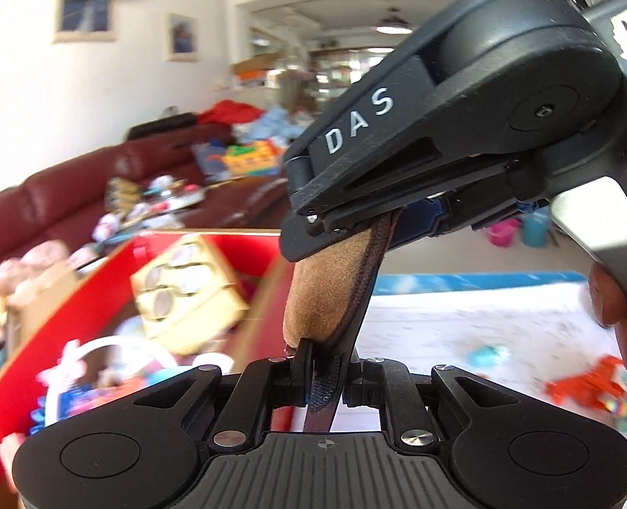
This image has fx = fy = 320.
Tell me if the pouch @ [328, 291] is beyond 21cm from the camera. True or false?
False
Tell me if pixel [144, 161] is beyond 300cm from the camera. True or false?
False
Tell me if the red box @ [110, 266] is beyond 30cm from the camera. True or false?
True
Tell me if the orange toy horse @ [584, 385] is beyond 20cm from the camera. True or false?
True
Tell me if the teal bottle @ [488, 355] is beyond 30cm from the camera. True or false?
True
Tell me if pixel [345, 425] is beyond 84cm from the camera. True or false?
False
